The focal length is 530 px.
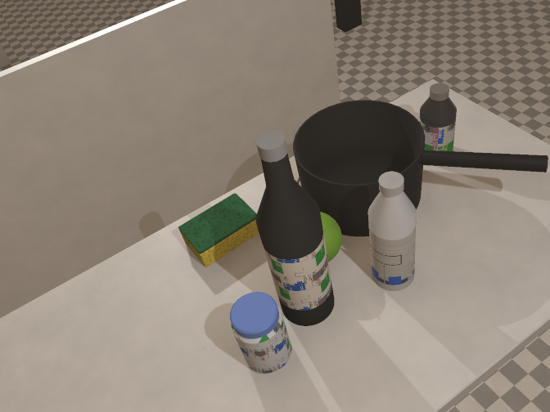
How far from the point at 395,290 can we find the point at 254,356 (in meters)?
0.22

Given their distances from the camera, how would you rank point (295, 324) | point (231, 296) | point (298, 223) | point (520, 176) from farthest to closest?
point (520, 176)
point (231, 296)
point (295, 324)
point (298, 223)

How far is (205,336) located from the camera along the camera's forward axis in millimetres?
749

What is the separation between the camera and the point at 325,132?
89.8cm

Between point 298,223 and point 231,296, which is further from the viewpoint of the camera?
point 231,296

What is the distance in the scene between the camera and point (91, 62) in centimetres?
106.0

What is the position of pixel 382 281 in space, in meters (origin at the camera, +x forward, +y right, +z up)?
(0.737, 0.150, -0.106)

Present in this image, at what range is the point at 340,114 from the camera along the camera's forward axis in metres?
0.89

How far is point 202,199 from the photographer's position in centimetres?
141.6

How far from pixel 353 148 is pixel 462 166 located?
24.5 cm

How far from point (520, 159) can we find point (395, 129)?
0.23m

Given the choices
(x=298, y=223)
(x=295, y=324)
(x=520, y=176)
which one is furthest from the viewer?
(x=520, y=176)

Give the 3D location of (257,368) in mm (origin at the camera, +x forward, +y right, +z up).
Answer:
(682, -22, -207)

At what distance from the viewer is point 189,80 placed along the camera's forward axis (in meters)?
1.20

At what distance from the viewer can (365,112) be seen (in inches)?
34.74

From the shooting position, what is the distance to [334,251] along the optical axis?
0.76m

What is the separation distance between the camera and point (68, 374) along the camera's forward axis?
0.75m

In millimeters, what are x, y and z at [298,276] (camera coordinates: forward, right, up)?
(648, 29, -86)

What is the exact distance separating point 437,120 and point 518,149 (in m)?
0.17

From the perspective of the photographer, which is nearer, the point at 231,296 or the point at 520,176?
the point at 231,296

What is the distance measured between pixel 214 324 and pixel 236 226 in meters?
0.15

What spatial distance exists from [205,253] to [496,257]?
42.7cm
